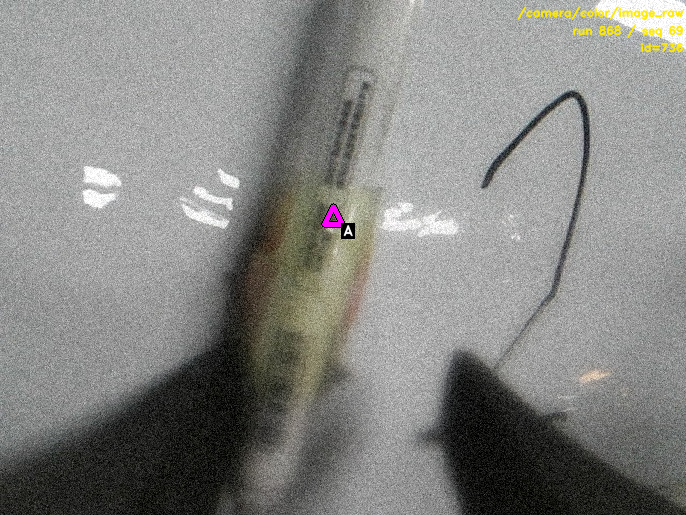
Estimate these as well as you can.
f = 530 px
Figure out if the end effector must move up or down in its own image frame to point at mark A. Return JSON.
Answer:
{"value": "up"}
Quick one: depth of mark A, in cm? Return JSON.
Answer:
{"value_cm": 10.4}
